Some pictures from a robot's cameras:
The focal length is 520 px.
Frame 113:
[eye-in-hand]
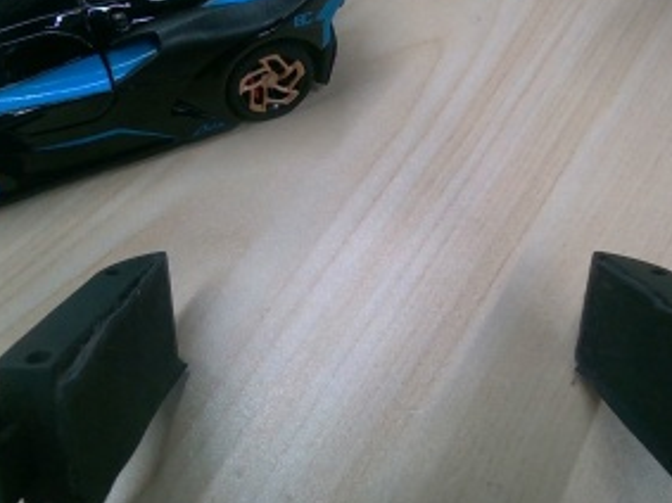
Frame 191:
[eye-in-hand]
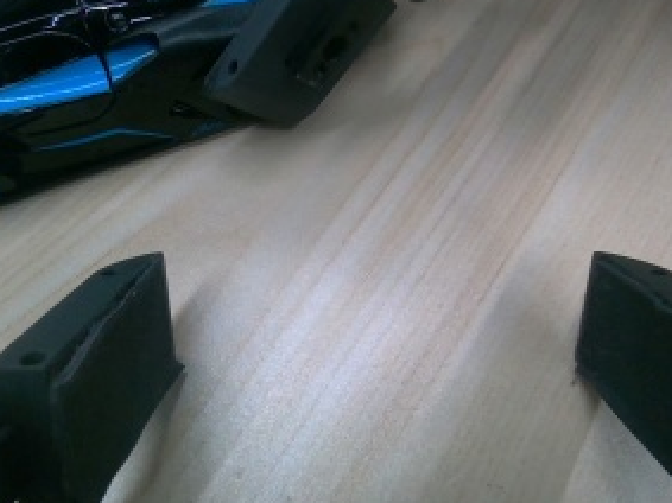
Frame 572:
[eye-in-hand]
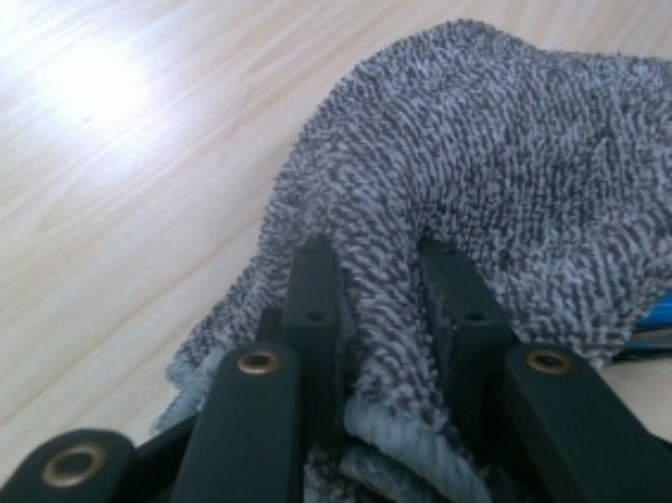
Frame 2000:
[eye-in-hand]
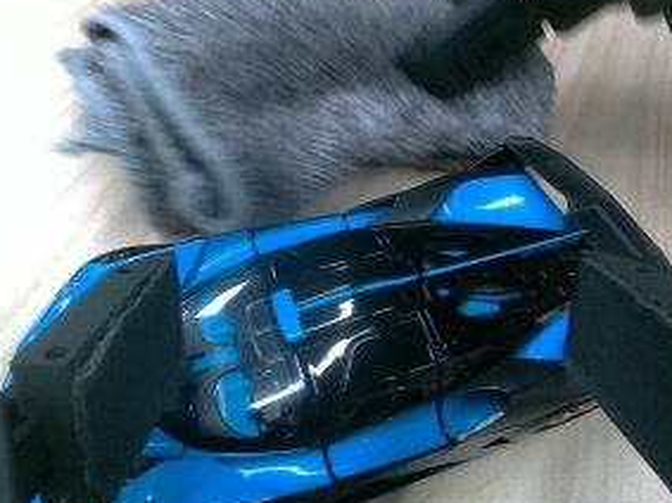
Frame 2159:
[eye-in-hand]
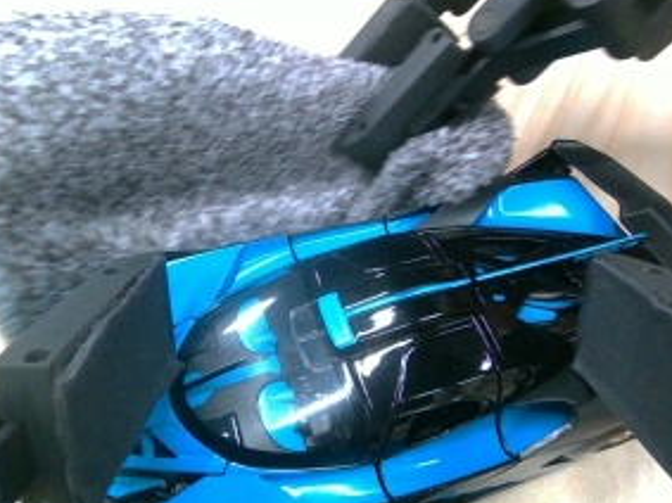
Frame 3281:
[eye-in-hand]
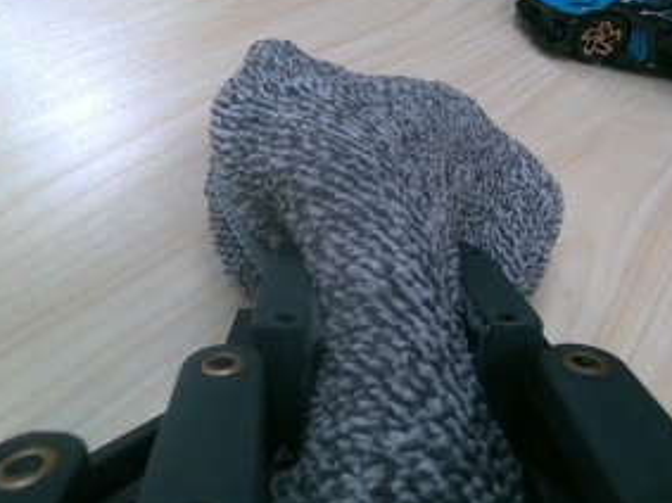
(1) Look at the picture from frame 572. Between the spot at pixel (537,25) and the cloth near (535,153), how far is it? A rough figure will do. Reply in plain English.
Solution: From the cloth near (535,153) to the spot at pixel (537,25) it is 14 centimetres.
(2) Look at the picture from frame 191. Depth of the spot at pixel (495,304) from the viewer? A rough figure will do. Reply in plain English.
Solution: Seen from the camera, the spot at pixel (495,304) lies at a depth of 11 centimetres.
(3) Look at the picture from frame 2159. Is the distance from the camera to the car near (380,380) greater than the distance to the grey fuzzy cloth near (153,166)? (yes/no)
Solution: no
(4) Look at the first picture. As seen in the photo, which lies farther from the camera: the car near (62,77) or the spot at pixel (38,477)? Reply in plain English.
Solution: Between the car near (62,77) and the spot at pixel (38,477), the object deeper in the scene is the car near (62,77).
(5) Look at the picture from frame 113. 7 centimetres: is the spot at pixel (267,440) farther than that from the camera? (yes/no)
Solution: yes
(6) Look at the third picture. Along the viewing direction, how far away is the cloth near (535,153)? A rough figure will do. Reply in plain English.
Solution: From where the picture was taken, the cloth near (535,153) is about 12 centimetres away.
